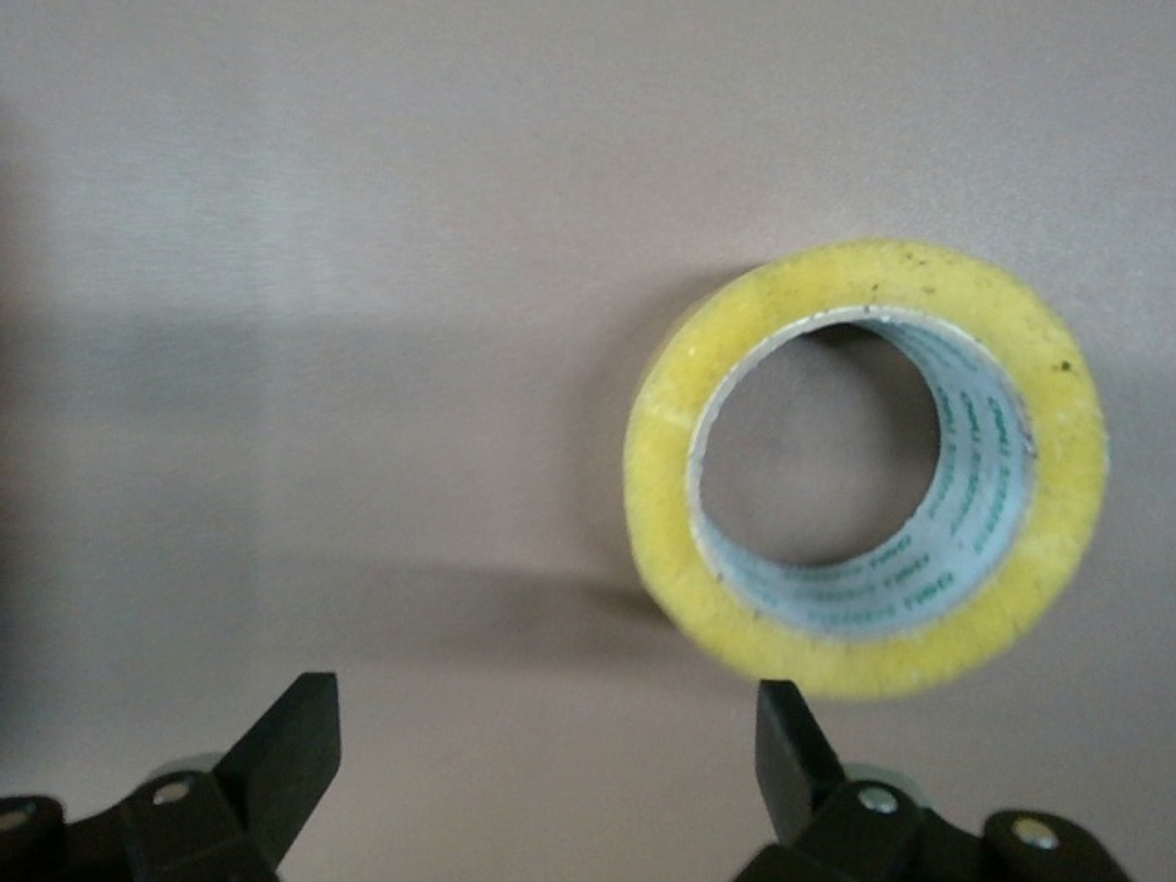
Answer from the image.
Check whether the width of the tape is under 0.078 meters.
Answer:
no
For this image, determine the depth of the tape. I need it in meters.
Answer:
0.180
